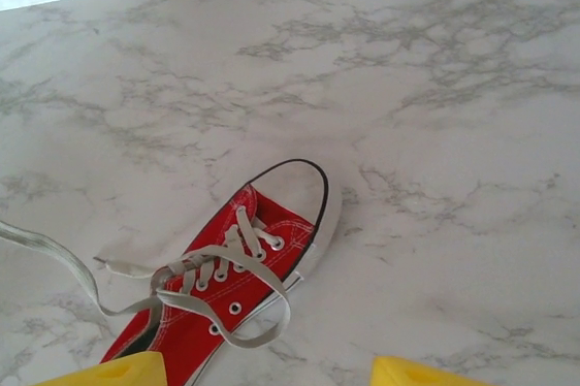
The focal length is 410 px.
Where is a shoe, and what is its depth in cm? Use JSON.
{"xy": [264, 240], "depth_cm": 29.5}
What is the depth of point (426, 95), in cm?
36.8
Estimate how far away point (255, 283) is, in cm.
28.5
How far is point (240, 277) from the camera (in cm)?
28.6
